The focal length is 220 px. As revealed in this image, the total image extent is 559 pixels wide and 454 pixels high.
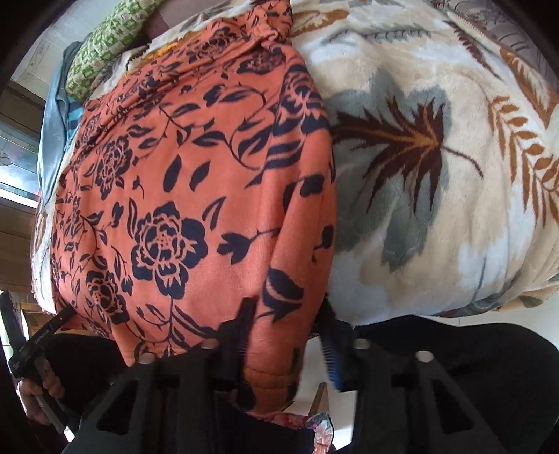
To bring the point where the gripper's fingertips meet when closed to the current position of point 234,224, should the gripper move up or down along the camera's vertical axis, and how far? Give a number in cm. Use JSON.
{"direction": "up", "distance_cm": 4.9}

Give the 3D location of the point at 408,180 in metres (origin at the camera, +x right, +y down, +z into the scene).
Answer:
(0.075, -0.040, 0.108)

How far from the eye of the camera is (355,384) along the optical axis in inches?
2.49

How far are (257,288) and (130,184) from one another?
0.522 feet

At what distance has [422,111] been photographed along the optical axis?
11.0 cm

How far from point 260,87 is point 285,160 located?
0.302 ft

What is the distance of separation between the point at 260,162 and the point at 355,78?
3.42 inches

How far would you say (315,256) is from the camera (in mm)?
94

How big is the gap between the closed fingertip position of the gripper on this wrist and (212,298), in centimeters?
4.7

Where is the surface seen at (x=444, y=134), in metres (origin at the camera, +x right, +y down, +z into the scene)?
(0.116, -0.081, 0.106)

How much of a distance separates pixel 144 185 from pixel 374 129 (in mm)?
184

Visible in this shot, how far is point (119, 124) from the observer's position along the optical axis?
204mm

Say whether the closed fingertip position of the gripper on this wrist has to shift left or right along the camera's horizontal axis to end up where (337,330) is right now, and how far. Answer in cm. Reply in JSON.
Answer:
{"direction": "right", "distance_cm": 2.2}

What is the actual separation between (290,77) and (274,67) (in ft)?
0.213

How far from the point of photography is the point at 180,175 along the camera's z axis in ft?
0.471

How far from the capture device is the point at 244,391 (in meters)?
0.076

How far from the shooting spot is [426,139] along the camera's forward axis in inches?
4.29

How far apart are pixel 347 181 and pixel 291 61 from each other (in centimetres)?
10.1

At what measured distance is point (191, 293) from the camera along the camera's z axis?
0.134 metres

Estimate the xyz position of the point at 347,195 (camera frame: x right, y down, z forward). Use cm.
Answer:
(3.5, -2.7, 11.1)

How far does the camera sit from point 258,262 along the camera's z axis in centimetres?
11.8

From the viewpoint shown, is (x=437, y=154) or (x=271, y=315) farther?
(x=437, y=154)

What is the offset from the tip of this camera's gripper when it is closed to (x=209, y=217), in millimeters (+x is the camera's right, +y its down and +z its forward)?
(-48, -55, 2)

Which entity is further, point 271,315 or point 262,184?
point 262,184
